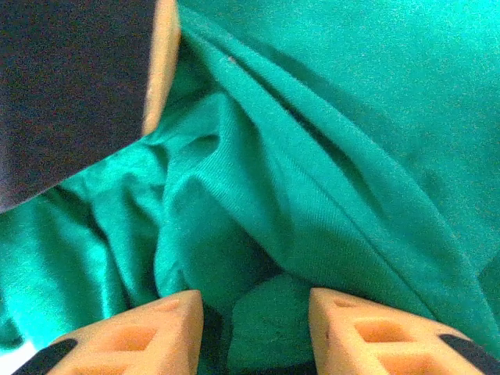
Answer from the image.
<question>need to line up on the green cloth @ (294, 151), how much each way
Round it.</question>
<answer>You'd go 1cm to the right and 4cm up.</answer>
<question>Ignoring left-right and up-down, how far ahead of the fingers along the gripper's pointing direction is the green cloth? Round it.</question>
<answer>Roughly 2cm ahead of the tips.</answer>
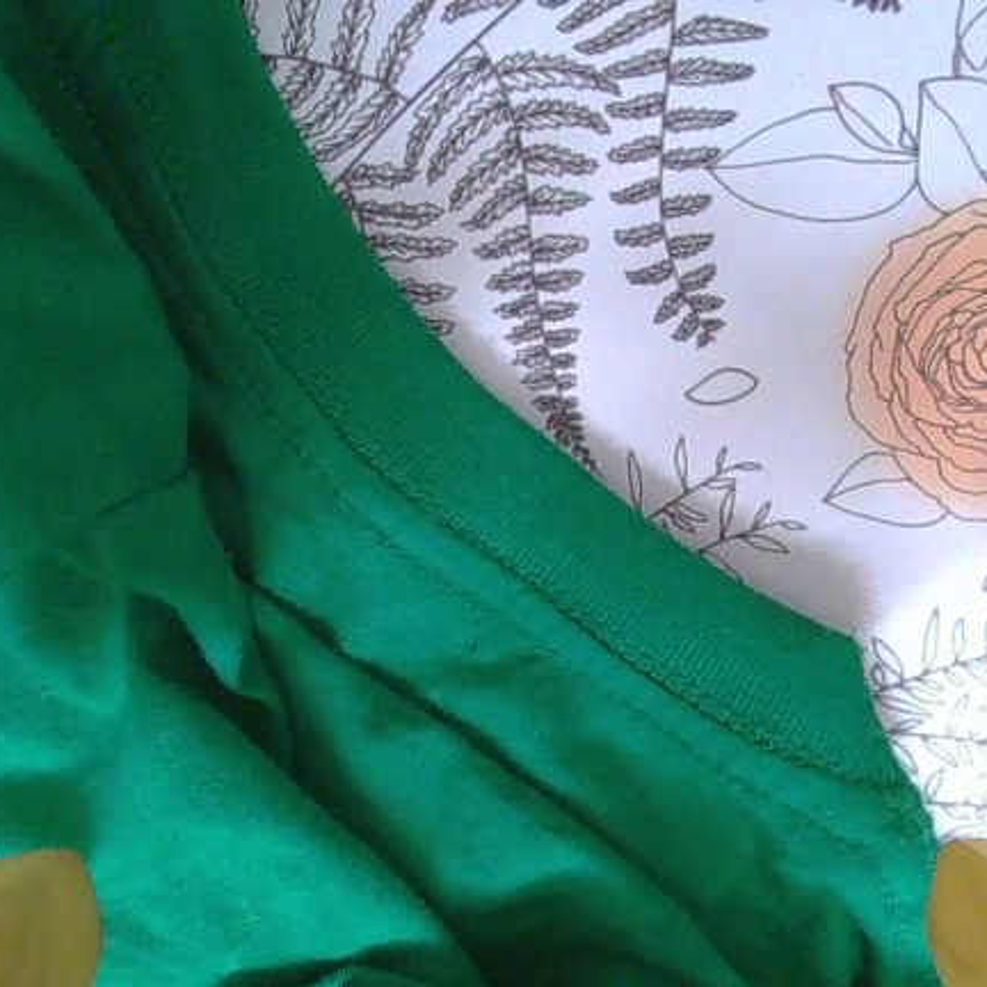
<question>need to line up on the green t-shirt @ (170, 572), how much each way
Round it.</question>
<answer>You'd go 5cm to the left and 2cm up.</answer>
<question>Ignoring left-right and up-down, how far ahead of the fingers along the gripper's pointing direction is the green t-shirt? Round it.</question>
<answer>Roughly 4cm ahead of the tips.</answer>
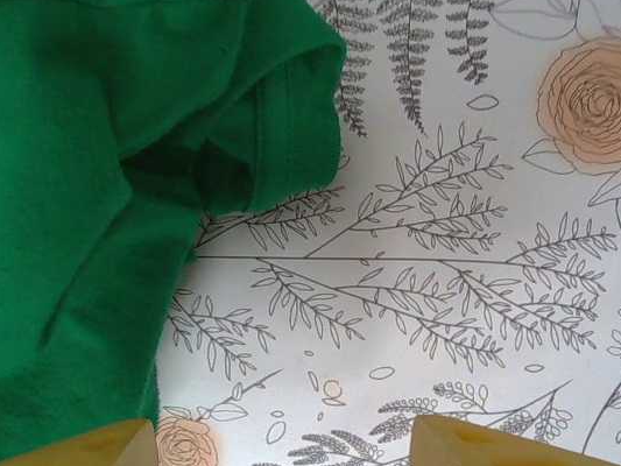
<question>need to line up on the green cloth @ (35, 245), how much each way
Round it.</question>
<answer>You'd go 6cm to the left and 3cm up.</answer>
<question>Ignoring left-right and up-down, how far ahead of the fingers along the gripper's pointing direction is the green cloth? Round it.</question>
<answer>Roughly 3cm ahead of the tips.</answer>
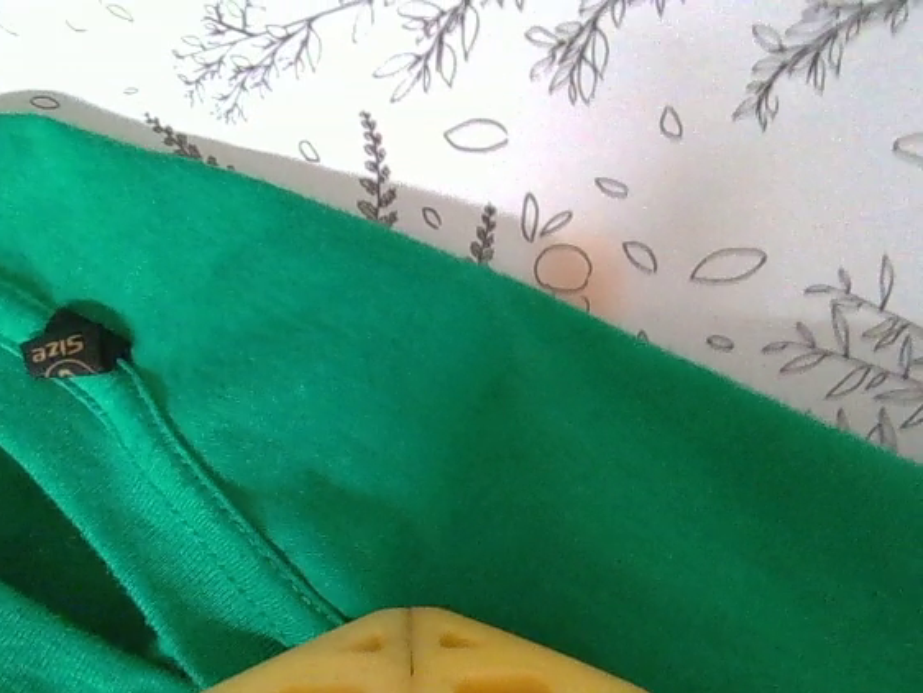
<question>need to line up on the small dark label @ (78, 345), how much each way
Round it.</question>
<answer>You'd go 6cm to the left and 3cm up.</answer>
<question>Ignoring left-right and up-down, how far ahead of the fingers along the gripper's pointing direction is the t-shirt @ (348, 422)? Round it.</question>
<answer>Roughly 2cm ahead of the tips.</answer>
